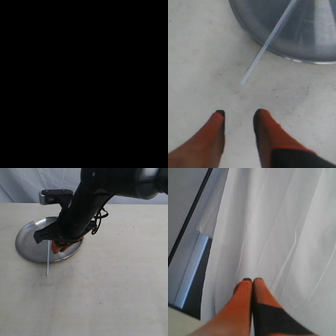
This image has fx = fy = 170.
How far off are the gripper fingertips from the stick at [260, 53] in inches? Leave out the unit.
6.1
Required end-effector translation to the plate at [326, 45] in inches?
right by 4.5; up by 1.2; forward by 5.0
